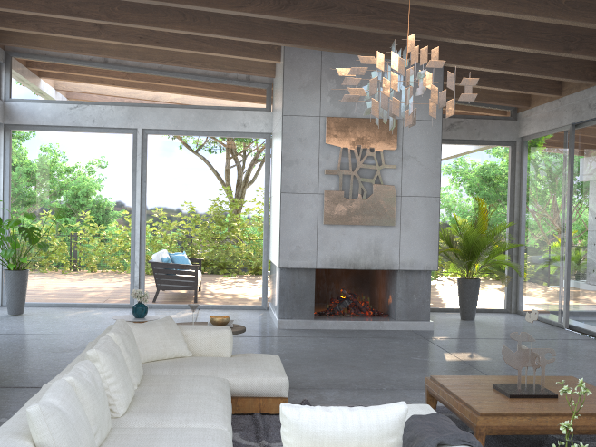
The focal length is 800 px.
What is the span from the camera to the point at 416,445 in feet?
10.3

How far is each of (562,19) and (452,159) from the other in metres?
5.21

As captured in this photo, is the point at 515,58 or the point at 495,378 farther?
the point at 515,58

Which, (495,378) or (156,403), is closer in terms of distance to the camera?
(156,403)

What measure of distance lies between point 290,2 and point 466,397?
4.98 metres

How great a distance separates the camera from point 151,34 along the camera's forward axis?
10.4 metres

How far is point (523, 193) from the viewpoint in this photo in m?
12.4

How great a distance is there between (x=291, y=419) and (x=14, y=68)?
33.5 feet

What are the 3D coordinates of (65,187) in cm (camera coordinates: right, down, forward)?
(-344, -54, 1196)

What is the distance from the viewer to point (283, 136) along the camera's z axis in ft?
33.1

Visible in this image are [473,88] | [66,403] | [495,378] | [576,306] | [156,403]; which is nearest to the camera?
[66,403]

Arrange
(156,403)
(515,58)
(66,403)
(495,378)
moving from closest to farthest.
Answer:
(66,403) < (156,403) < (495,378) < (515,58)

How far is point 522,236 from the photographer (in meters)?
12.4

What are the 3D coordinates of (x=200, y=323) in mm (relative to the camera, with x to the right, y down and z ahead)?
(-861, 886, 7124)

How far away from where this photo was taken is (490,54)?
971 cm

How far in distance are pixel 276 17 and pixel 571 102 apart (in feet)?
14.7

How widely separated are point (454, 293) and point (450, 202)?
141cm

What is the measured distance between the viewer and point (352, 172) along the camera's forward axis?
10.1 m

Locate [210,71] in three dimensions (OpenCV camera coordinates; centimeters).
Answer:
(-132, -229, 1215)

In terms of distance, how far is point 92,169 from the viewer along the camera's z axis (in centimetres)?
1199

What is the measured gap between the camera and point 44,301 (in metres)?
11.9

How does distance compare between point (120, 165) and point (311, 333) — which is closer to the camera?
point (311, 333)

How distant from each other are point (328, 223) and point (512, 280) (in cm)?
394
